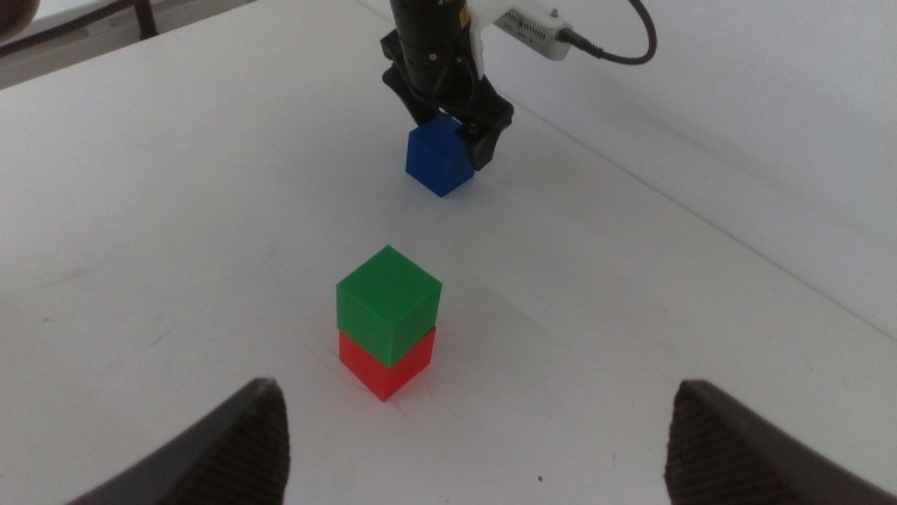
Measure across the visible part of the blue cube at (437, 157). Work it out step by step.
Real span ~ 6.8 cm
Edge pixels: (421, 125), (453, 189)
Span in pixels = sqrt((453 - 421)**2 + (189 - 125)**2) = 72 px
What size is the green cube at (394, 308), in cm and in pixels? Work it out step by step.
Real span ~ 6.6 cm
Edge pixels: (351, 274), (424, 333)
Span in pixels = sqrt((424 - 351)**2 + (333 - 274)**2) = 94 px
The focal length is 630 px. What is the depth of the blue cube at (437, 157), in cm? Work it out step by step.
Distance = focal length * real span / span in pixels = 630 * 6.8 / 72 = 59.5 cm
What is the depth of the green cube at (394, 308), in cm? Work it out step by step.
Distance = focal length * real span / span in pixels = 630 * 6.6 / 94 = 44.2 cm
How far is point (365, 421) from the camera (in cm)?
46.5
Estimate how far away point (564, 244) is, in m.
0.600
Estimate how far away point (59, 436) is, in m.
0.428
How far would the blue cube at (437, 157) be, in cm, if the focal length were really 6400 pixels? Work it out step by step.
Distance = focal length * real span / span in pixels = 6400 * 6.8 / 72 = 604.4 cm
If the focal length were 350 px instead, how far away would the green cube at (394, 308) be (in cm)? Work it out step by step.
Distance = focal length * real span / span in pixels = 350 * 6.6 / 94 = 24.6 cm
